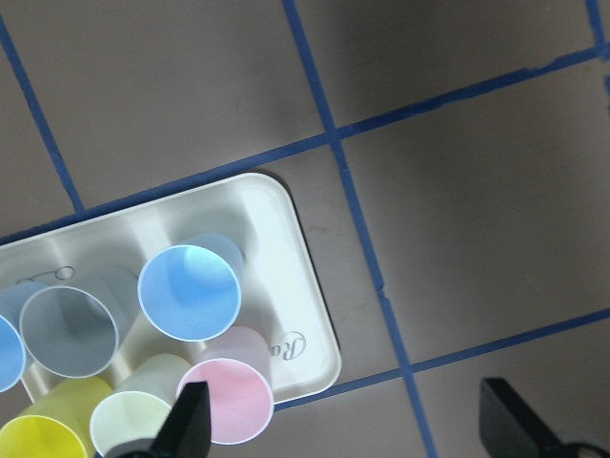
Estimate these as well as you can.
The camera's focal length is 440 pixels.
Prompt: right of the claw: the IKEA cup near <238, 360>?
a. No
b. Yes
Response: a. No

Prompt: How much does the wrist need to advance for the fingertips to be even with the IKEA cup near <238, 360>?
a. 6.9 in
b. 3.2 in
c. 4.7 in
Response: a. 6.9 in

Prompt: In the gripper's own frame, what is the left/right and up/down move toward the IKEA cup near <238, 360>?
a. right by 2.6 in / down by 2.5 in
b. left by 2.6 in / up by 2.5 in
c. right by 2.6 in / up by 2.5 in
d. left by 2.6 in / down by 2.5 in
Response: d. left by 2.6 in / down by 2.5 in

